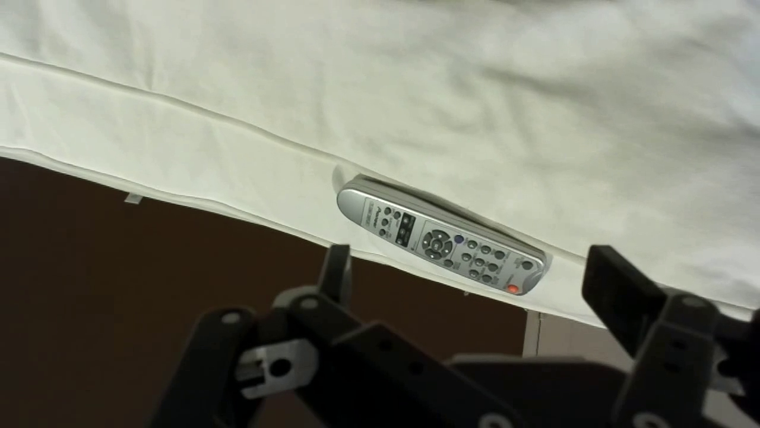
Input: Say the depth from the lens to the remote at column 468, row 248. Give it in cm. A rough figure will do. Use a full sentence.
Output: The distance from the camera to the remote at column 468, row 248 is 33cm.
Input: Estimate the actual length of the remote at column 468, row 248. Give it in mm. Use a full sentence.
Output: The maximum extent of the remote at column 468, row 248 is roughly 165mm.
